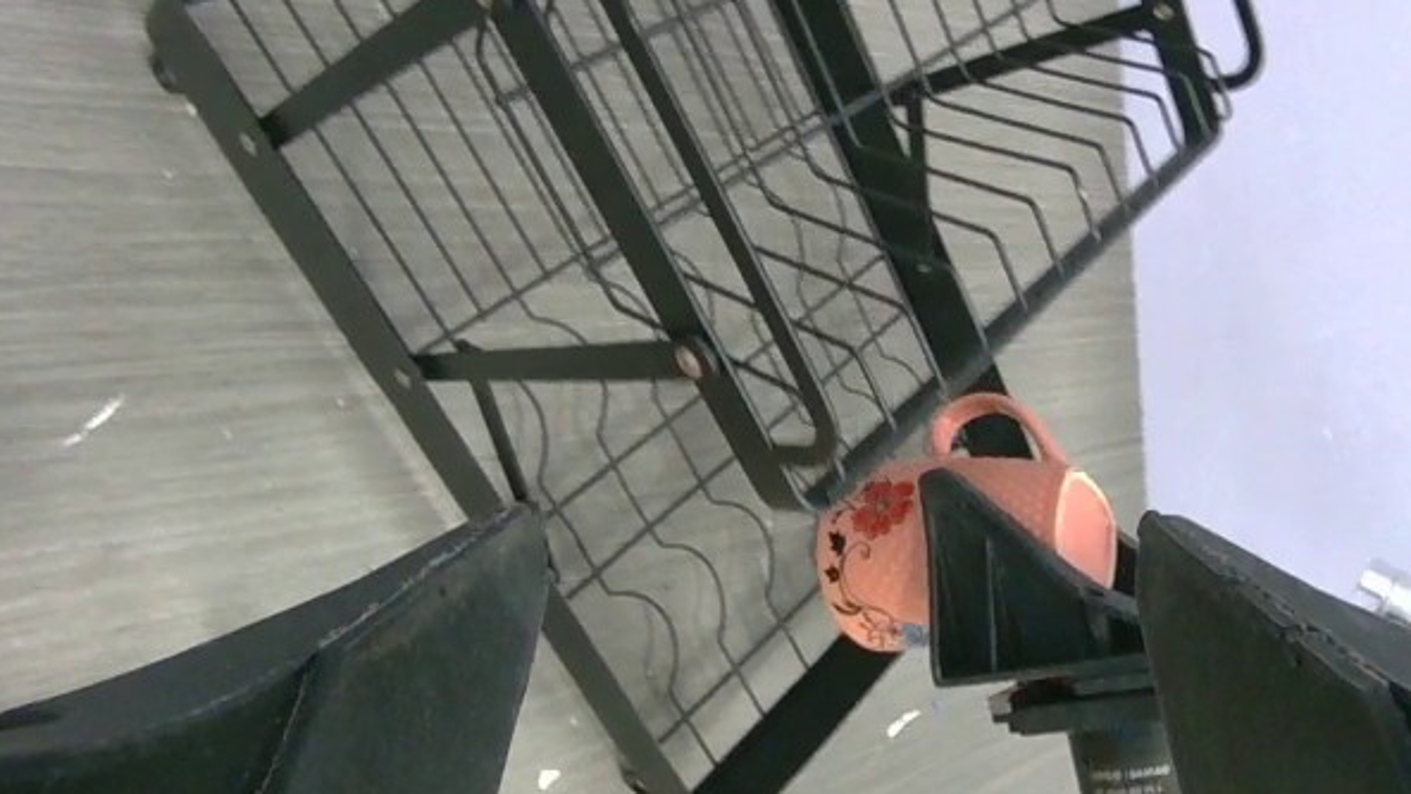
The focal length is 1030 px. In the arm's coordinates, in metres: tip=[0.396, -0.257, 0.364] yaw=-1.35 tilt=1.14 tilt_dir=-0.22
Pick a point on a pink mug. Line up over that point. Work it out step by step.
Pink mug: at (866, 540)
Going straight down, the gripper lands at: (242, 508)
Error right in the image ≈ 0.190 m
Error up in the image ≈ -0.013 m
Image right, in the arm's axes = (cos(yaw), sin(yaw)) = (cos(-1.35), sin(-1.35)) = (0.219, -0.976)
Image up, in the arm's axes = (-sin(yaw), cos(yaw)) = (0.976, 0.219)
Move = error right × image right + error up × image up = 0.190 × (0.219, -0.976) + (-0.013) × (0.976, 0.219) = (0.029, -0.188) m
New position = tip + move = (0.396, -0.257) + (0.029, -0.188) = (0.425, -0.445) m
Length of the move = √(0.029² + (-0.188)²) = 0.190 m
Lined up already (within 0.02 m)? 0.190 ≥ 0.02, so no
